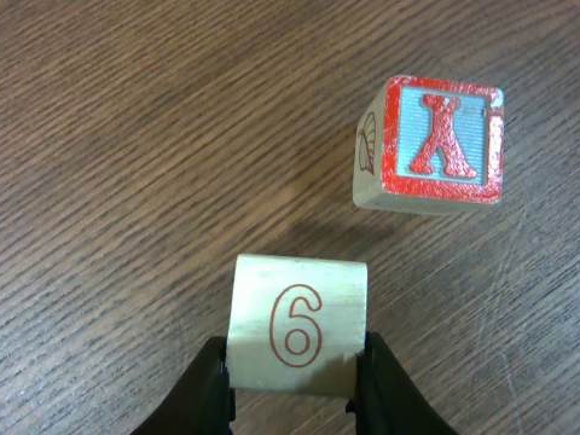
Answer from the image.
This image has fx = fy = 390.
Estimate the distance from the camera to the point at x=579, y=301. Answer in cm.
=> 12.4cm.
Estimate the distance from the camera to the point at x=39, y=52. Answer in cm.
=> 12.4cm.
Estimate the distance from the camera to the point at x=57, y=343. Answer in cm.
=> 11.6cm.
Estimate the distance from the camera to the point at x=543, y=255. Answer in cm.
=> 12.5cm.
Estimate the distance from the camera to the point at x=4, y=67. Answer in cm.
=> 12.3cm.
